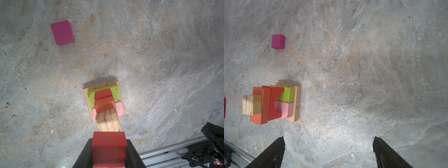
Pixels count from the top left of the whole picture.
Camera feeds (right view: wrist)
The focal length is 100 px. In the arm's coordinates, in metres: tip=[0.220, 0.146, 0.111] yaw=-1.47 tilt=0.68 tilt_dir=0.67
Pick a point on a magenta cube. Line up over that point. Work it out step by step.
Magenta cube: at (278, 41)
Spot straight below the gripper: (348, 119)
Gap right in the picture ~ -0.165 m
Gap up in the picture ~ 0.168 m
Picture right, in the arm's axes = (cos(yaw), sin(yaw)) = (cos(-1.47), sin(-1.47)) = (0.101, -0.995)
Picture up, in the arm's axes = (-sin(yaw), cos(yaw)) = (0.995, 0.101)
Move = gap right * picture right + gap up * picture up = -0.165 * (0.101, -0.995) + 0.168 * (0.995, 0.101) = (0.150, 0.181) m
Goal = tip + move = (0.220, 0.146) + (0.150, 0.181) = (0.370, 0.327) m
Length of the move = sqrt(0.150**2 + 0.181**2) = 0.235 m
Already lined up (within 0.02 m)? 0.235 >= 0.02, so no
